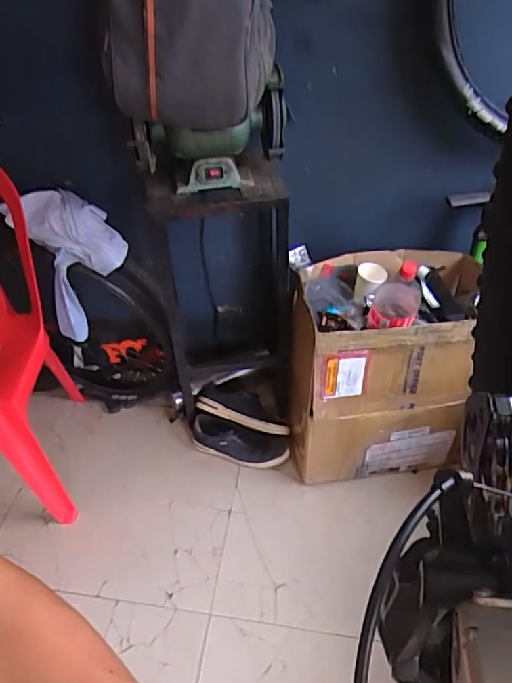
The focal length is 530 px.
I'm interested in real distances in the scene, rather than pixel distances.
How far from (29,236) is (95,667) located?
3.661ft

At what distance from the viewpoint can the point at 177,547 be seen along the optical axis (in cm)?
125.8

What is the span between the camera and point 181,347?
1355 mm

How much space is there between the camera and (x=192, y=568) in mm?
1223

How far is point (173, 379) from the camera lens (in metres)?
1.503

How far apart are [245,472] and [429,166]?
2.769 ft

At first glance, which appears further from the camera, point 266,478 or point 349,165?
point 266,478

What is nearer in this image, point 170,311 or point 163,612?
point 163,612

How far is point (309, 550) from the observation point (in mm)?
1232

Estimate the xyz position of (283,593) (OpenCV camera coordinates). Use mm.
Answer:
(62, 571, 1173)

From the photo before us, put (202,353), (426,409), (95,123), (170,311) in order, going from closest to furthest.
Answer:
(95,123), (426,409), (170,311), (202,353)

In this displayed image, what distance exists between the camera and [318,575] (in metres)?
1.191

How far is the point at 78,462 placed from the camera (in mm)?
1459

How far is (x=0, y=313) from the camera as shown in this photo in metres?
1.289

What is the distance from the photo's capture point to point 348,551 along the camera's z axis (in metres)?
1.213

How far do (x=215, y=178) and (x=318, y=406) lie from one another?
1.731ft

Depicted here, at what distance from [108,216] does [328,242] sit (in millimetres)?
547

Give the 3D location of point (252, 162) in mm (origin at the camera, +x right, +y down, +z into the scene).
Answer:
(-7, -372, 1133)

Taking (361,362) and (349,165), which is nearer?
(361,362)

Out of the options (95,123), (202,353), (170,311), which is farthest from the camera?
(202,353)

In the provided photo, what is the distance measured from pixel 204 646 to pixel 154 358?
793 millimetres

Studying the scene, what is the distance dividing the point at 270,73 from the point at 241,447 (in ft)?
2.840

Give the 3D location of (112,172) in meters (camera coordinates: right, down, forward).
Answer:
(-0.309, -0.360, 1.149)
